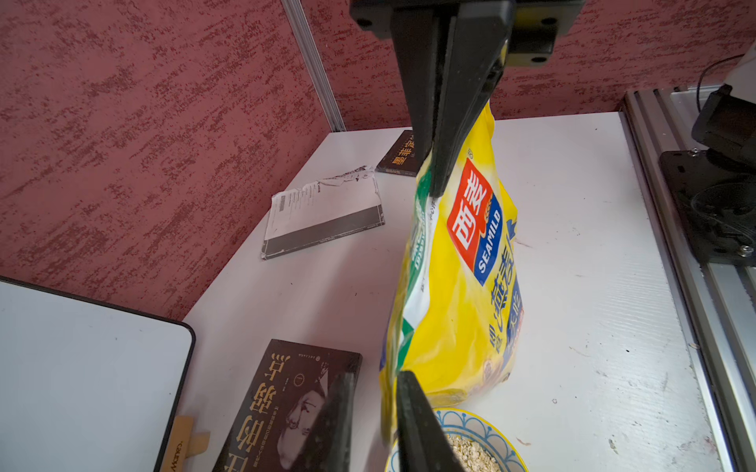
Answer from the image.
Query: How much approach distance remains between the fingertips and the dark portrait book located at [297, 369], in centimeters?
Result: 18.0
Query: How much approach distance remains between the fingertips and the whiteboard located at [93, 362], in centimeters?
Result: 14.3
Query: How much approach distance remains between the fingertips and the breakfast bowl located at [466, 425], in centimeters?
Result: 8.4
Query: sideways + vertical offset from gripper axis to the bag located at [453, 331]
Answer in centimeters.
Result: 4.6 right, 3.3 down
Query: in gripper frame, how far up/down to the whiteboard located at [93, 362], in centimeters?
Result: 16.8 down
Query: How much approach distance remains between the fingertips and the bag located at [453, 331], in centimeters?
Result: 5.5
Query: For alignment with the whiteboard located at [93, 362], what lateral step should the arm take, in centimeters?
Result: 31.8 left
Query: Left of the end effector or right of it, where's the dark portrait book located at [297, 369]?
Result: left
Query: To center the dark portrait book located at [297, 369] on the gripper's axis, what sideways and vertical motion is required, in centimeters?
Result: 10.4 left, 22.7 down
